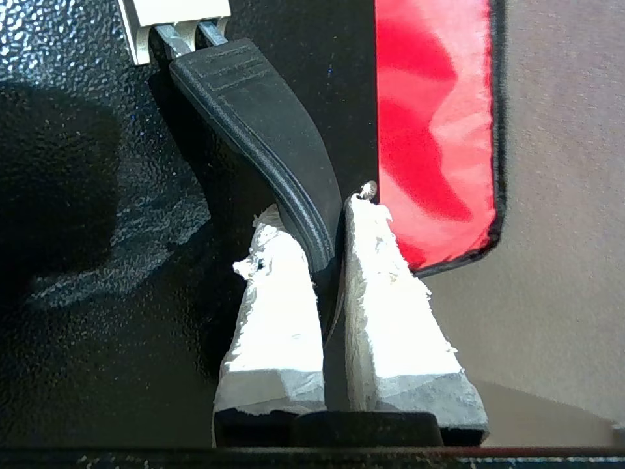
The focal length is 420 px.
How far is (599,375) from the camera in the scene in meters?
0.351

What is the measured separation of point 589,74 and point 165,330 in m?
0.281

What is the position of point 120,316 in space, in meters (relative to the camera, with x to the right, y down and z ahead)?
(-0.059, 0.025, 0.126)

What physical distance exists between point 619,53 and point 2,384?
32.9 cm

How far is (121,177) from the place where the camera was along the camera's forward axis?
4.57 inches

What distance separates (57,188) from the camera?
0.357ft

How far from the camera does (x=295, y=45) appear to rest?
0.141m

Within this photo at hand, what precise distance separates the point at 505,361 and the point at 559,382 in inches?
1.84

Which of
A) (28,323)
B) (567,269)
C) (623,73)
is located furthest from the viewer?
(567,269)

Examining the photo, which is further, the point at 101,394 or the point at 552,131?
the point at 552,131

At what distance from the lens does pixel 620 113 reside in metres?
0.261

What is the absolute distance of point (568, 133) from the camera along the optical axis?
0.286 meters

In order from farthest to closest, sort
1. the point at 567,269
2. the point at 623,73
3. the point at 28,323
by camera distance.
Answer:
1. the point at 567,269
2. the point at 623,73
3. the point at 28,323

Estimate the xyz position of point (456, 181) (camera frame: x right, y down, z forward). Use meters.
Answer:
(0.114, -0.042, 0.342)

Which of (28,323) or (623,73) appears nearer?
(28,323)

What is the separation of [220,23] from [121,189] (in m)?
0.057

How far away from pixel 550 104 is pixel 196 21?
0.255 metres

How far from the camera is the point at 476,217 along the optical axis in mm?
359

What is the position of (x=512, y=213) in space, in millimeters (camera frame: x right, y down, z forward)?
(157, -16, 340)

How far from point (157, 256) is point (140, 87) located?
50 mm

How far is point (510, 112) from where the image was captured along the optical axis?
30.5cm

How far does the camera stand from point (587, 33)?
25.4cm

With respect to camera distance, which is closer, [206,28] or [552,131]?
[206,28]
